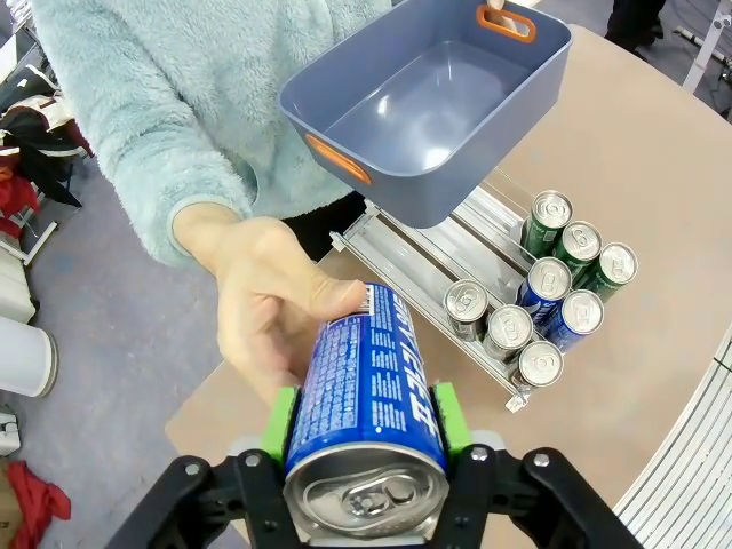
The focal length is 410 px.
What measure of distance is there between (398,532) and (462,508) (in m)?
0.033

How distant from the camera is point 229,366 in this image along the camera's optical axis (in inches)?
24.99

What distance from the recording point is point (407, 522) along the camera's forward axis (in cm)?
10.3

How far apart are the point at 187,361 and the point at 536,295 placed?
1.552m

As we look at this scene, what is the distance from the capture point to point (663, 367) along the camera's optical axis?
0.494m

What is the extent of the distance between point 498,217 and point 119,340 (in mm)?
1818

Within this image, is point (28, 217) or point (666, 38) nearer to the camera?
point (666, 38)

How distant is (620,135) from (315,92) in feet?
1.869

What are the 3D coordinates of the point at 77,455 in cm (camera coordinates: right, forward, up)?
(-145.4, 156.2, -89.5)

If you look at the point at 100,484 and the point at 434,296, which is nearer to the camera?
the point at 434,296

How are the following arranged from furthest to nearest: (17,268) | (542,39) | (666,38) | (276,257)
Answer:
1. (17,268)
2. (666,38)
3. (542,39)
4. (276,257)

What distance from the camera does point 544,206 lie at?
18.41 inches

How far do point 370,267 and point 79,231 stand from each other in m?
2.221

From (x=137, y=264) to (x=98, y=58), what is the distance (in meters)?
1.759

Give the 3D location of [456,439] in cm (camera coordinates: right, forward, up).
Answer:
(2.7, 11.3, -4.8)

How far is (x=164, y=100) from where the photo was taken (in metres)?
0.360

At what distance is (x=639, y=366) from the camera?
504mm

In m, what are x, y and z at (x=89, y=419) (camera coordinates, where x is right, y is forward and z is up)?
(-1.357, 1.610, -0.694)

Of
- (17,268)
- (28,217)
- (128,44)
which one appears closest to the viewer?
(128,44)

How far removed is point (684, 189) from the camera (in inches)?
22.27

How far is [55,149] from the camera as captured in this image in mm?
1777

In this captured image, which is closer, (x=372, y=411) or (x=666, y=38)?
(x=372, y=411)

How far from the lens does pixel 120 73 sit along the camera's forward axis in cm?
33.2
